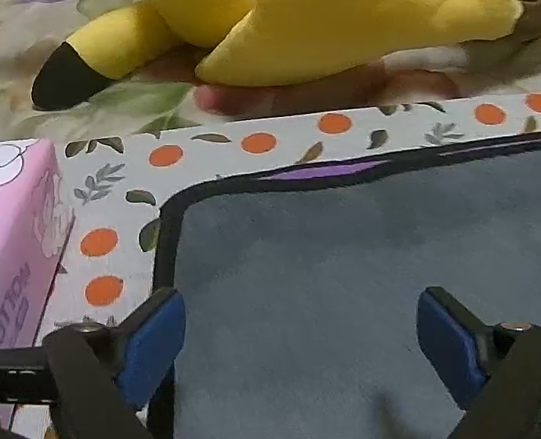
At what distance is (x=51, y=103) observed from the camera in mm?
430

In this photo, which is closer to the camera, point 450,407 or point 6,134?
point 450,407

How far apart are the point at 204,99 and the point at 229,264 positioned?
0.194 meters

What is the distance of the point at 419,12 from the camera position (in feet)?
1.087

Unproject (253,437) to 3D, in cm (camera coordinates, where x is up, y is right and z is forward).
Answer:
(-7.2, -0.6, 17.6)

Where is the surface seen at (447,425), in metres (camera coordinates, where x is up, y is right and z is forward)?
(-0.071, 0.058, 0.176)

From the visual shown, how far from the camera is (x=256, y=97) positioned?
401mm

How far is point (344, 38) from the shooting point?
34.1 cm

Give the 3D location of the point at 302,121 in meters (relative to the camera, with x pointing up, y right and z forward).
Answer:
(0.061, 0.020, 0.350)

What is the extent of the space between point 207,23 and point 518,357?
0.356 m

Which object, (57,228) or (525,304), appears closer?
(525,304)

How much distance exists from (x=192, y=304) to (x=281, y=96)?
0.703 ft

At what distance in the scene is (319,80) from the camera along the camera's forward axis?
406mm

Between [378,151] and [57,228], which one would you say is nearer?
[57,228]

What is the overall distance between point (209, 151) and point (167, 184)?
36 mm

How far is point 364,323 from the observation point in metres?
0.218

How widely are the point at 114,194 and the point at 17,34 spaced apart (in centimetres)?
35.5

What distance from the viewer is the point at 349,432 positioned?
17.7 centimetres

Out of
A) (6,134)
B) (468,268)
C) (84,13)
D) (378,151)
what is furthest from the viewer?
(84,13)

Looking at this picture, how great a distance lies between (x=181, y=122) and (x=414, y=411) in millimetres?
269

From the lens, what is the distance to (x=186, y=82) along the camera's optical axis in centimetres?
42.7

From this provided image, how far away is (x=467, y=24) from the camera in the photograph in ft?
1.153

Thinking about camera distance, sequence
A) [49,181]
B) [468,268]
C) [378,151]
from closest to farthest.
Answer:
[468,268]
[49,181]
[378,151]
